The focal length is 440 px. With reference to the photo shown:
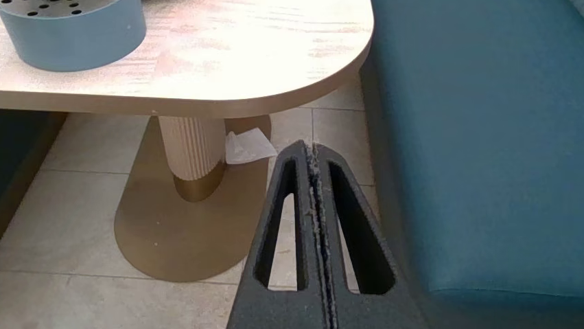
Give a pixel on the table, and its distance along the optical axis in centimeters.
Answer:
(252, 45), 41.0 centimeters

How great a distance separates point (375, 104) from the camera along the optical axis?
975 mm

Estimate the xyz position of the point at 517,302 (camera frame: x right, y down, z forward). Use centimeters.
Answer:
(30.0, 18.5, 60.3)

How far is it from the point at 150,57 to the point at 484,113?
59.7 cm

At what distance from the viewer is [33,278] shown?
3.199 ft

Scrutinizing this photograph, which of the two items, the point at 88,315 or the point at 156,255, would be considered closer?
the point at 88,315

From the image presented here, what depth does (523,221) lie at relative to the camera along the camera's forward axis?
62.2cm

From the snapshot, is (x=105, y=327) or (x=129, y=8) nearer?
(x=129, y=8)

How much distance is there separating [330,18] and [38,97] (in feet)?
0.903

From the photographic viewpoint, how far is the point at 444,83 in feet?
2.763

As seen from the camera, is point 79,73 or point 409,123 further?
point 409,123

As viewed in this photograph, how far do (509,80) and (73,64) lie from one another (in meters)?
0.758

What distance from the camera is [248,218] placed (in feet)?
3.681

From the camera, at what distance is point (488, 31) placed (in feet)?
3.182

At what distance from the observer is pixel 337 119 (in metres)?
1.406

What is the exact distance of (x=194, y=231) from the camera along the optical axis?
1087 millimetres

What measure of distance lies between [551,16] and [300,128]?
687 mm

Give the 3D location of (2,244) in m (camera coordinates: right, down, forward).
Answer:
(-0.706, 0.194, 1.032)
